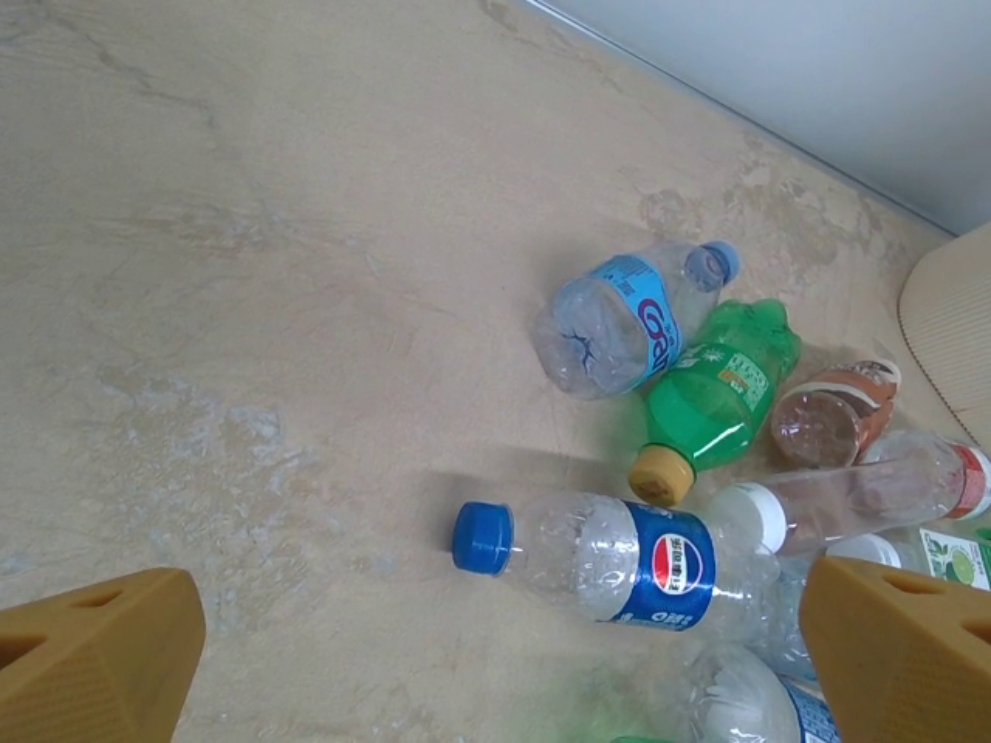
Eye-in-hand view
**Relative to the blue label at (675, 571), is steering to the right a move toward or away from it?**
Toward.

**If I poke the blue label at (675, 571) on its right side, will it slide toward the centre of the photo?**
Yes.

**Would lifting the green bottle at (709, 403) straight up in the picture leave it on the left side of the image?**
No.

